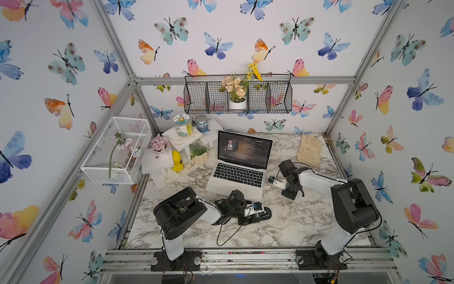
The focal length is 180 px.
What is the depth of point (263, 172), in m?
1.027
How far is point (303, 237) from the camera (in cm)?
81.9
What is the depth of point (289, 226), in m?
0.847
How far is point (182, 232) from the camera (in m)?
0.499
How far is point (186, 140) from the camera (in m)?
0.891
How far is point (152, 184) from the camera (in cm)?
98.9
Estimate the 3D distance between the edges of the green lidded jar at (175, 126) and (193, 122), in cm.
8.5
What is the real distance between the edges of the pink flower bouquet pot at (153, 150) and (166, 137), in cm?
8.2
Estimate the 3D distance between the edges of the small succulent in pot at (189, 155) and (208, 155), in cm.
10.5
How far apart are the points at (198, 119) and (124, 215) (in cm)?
62.5
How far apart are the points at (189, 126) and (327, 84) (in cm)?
80.1
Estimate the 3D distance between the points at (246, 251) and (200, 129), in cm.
65.3
